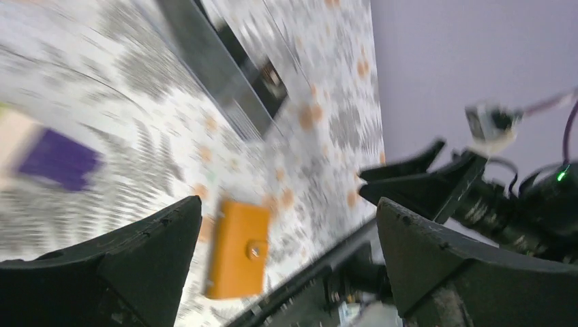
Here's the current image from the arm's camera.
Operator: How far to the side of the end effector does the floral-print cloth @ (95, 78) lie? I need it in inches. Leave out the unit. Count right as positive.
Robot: -6.2
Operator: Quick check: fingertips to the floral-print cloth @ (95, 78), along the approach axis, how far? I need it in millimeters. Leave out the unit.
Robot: 125
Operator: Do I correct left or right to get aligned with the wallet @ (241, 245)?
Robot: left
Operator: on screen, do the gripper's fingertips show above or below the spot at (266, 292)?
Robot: above
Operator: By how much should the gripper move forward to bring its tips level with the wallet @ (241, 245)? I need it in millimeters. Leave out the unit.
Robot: 64
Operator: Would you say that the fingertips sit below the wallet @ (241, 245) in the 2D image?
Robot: no
